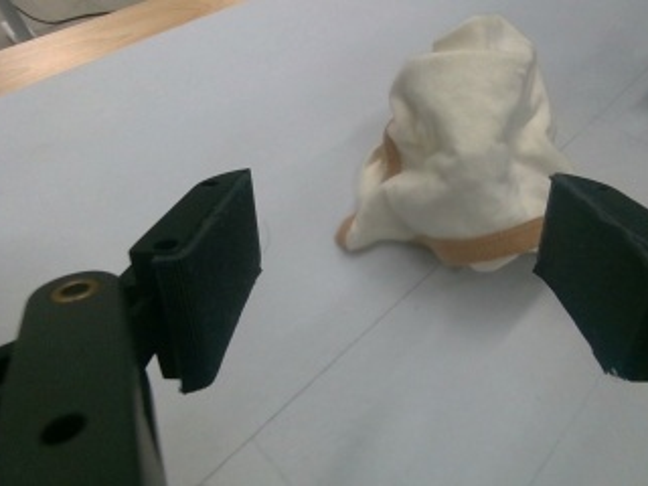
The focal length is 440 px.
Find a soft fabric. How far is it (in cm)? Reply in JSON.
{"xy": [464, 160], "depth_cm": 18.1}
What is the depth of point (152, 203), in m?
0.247
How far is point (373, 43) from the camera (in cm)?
35.9
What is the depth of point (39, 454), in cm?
4.8
